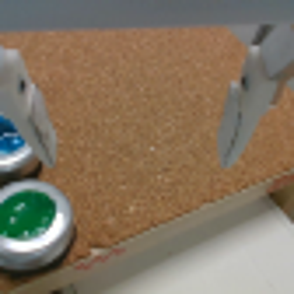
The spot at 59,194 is 1.3 in above the table.
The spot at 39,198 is 1.5 in above the table.
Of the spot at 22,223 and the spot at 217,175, the spot at 22,223 is higher.
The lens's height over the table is 11.4 in.
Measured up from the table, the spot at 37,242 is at 1.4 in.
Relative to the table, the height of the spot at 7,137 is 1.7 in.
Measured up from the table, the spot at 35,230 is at 1.5 in.
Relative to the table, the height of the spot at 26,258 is 1.2 in.
